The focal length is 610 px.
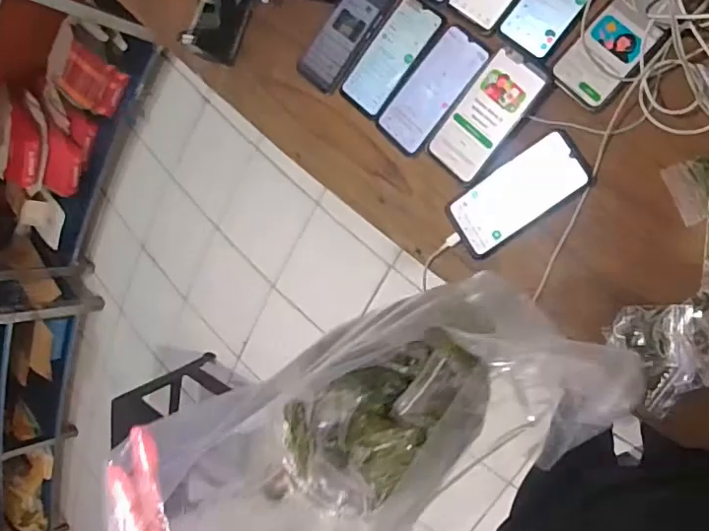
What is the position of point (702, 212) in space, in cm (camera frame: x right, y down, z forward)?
(37.4, -5.6, 57.6)

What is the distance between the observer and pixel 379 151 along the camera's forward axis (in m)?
0.78

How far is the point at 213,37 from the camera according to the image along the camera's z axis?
887 mm

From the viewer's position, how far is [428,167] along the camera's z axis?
749 millimetres

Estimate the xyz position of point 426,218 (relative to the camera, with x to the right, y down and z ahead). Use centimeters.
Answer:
(9.1, -5.9, 75.1)

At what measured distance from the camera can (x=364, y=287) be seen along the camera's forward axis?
1.78m

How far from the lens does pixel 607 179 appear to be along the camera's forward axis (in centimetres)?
62.7

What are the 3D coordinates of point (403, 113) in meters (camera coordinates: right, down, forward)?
(0.058, -0.191, 0.754)

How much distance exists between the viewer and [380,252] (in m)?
1.74

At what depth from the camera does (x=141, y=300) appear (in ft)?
7.83

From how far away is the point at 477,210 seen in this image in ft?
8.50

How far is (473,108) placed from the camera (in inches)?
27.58
